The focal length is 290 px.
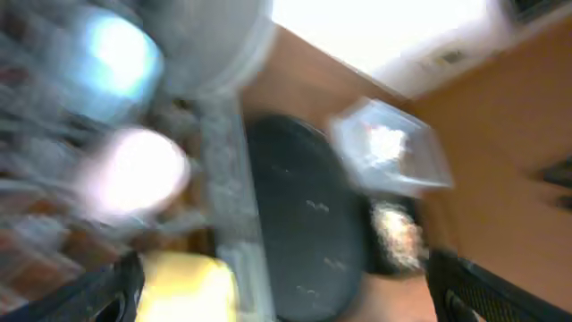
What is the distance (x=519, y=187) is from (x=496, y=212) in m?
0.10

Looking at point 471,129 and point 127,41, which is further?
point 471,129

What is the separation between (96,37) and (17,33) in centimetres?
11.8

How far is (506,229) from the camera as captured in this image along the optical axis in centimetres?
88.5

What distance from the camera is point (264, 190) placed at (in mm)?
454

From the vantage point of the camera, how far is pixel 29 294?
236 millimetres

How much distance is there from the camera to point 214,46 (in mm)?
366

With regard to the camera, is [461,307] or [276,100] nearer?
[461,307]

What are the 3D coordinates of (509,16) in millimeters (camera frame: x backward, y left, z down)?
(-778, -606, -392)

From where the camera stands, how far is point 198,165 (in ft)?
1.19

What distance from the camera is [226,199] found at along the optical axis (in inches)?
12.70

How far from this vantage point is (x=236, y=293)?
295mm

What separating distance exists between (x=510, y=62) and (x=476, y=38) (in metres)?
0.20

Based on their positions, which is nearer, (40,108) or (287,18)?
(40,108)

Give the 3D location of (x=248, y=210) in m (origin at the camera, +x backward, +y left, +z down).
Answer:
(-0.298, 0.039, 0.051)

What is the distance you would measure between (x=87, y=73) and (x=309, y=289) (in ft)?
1.31

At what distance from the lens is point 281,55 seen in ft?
2.06
